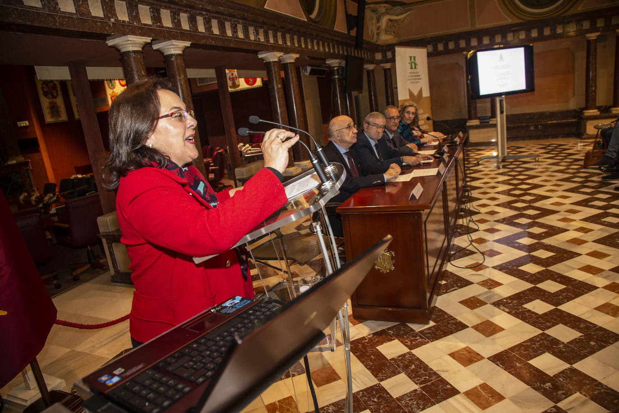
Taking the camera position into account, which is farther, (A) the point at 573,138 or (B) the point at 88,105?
(A) the point at 573,138

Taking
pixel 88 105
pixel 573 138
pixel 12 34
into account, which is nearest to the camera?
pixel 12 34

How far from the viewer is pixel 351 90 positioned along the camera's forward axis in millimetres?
9406

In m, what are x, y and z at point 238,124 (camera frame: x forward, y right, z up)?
(14.29, -2.55, 2.96)

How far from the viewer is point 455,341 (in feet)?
8.57

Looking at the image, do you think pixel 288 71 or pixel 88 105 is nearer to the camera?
pixel 88 105

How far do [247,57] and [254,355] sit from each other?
7.49m

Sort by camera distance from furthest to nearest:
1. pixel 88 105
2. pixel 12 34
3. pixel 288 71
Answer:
pixel 288 71, pixel 88 105, pixel 12 34

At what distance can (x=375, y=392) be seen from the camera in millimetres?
2217

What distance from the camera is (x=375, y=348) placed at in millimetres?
2646

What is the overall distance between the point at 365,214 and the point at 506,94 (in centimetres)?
690

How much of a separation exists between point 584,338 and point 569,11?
11275 millimetres

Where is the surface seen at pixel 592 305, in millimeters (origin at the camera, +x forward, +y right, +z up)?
(2818, 2022, -709)

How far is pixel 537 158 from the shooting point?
8.48 meters

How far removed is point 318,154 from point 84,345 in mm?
3100

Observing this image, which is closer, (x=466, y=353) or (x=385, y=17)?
(x=466, y=353)

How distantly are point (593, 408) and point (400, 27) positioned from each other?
1236 cm

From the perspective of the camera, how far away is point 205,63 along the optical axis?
7.37 meters

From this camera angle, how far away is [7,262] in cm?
167

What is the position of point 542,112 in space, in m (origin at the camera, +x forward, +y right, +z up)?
(12.28, 7.24, 2.91)

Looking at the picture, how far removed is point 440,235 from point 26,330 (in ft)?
9.94

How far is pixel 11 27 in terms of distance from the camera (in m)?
3.12

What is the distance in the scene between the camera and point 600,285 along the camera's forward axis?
10.1 ft
